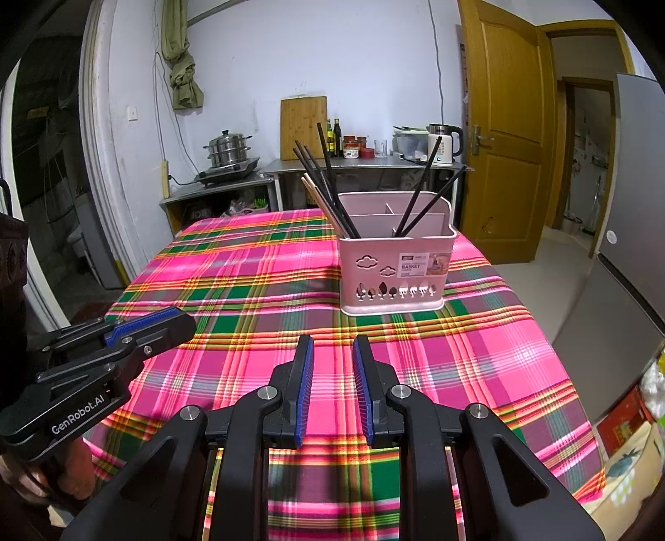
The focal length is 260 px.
What's the range from the camera to pixel <217, 364> (centimeters)? Leave out the unit.
28.1
How far is pixel <395, 125> from me, looking through this camera (centimeters)? Leave out the unit.
147.6
From this vantage point, how far off is pixel <222, 219> (centimeters)? Leave out the unit.
73.7
Give the depth of pixel <400, 360> relative to the camera. Give it in centimeters. Leave out the unit.
27.4
From the camera's point of view, how much farther is pixel <185, 296> than pixel <437, 333> (centimeters)? Leave out the unit.
10.3
